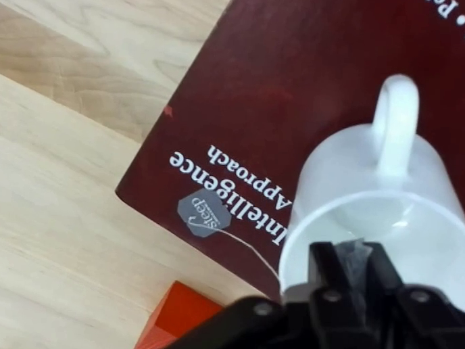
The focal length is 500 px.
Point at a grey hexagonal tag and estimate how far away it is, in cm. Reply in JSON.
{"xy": [203, 213], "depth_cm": 29.4}
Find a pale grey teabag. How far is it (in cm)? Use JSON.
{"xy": [356, 268], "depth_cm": 16.4}
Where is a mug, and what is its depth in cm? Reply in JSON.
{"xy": [432, 244], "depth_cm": 23.2}
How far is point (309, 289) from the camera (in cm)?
14.2
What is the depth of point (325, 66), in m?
0.243
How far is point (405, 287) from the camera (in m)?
0.133
